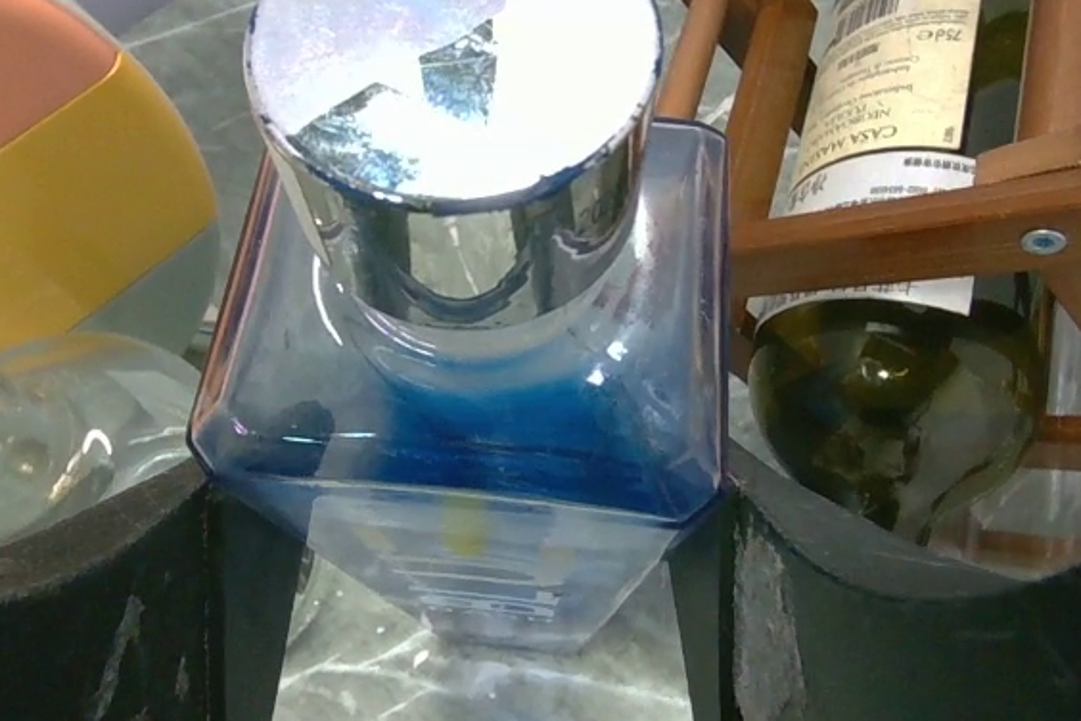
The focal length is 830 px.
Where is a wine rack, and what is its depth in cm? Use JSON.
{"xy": [1045, 217], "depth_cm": 15.3}
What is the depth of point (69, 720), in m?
0.068
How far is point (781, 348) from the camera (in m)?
0.220
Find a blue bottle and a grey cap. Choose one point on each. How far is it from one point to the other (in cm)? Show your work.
Blue bottle: at (457, 415), depth ≈ 9.1 cm
Grey cap: at (453, 39), depth ≈ 6.5 cm
Offset in the image plane ≈ 3.2 cm
Depth offset = 9.1 - 6.5 = 2.6 cm
Total distance = √(offset in the image plane² + depth offset²) = √(3.2² + 2.6²) = 4.1 cm
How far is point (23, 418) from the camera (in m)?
0.194
